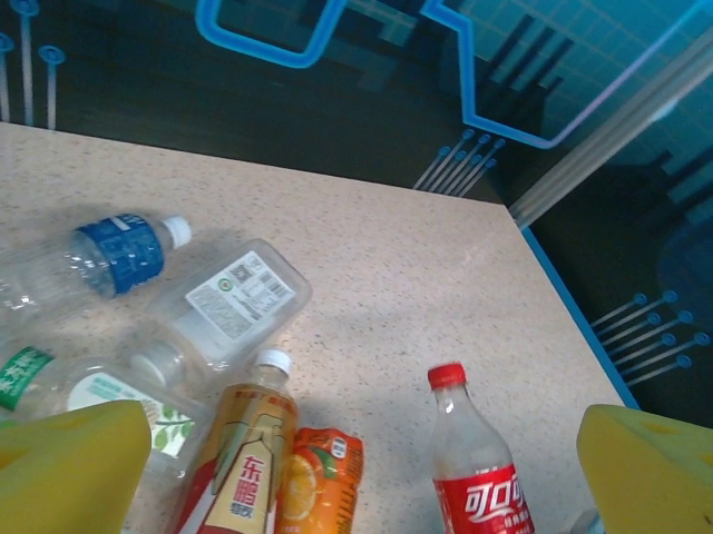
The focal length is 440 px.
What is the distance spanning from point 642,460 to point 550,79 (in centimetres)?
65.5

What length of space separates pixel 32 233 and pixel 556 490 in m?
0.603

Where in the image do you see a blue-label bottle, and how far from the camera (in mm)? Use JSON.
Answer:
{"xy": [118, 253], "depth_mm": 338}

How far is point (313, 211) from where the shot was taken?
22.50 inches

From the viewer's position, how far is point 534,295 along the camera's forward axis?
720 mm

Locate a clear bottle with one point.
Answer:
[228,306]

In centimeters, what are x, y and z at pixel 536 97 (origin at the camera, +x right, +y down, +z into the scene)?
(26.4, -24.8, 63.2)

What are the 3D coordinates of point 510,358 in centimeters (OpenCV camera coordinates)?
(21.2, 12.7, 59.5)

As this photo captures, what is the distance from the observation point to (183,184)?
19.29 inches

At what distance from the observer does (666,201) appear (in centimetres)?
67.5

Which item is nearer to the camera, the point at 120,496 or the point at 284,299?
the point at 120,496

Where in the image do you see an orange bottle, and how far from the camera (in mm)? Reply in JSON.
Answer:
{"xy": [318, 484], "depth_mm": 312}

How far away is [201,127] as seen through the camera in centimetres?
50.0

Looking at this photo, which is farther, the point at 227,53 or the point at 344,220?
the point at 344,220

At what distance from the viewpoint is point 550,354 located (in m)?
0.648

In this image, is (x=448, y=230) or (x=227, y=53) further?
(x=448, y=230)

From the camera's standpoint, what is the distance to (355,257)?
22.04 inches

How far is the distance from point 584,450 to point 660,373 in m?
0.737

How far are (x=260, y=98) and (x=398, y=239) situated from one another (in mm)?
265

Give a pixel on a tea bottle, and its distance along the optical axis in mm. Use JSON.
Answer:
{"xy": [240, 466], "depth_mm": 288}

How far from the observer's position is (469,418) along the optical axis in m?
0.330
